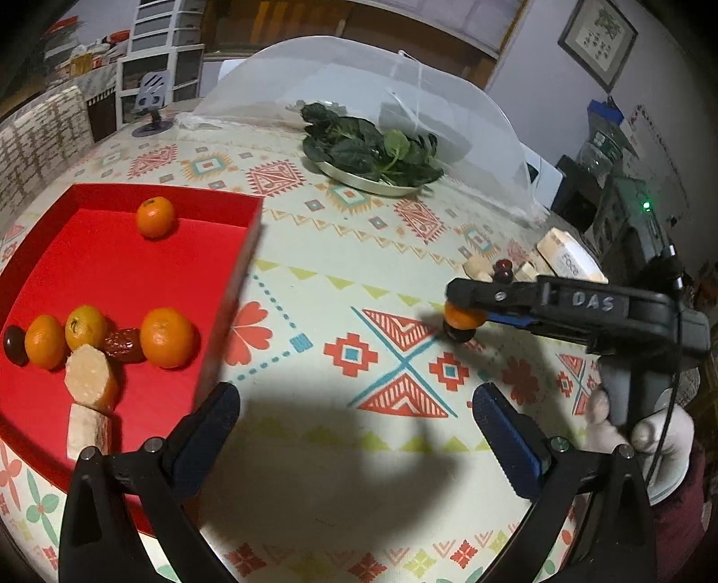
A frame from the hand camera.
closer to viewer the spot at pixel x=409, y=305 vs the spot at pixel x=249, y=376	The spot at pixel x=249, y=376
measured depth of the spot at pixel x=387, y=430	15.7 cm
the spot at pixel x=334, y=178 depth beyond the spot at pixel x=435, y=300	7.6 cm
the spot at pixel x=547, y=377 farther than the spot at pixel x=325, y=358 by	5.4 cm
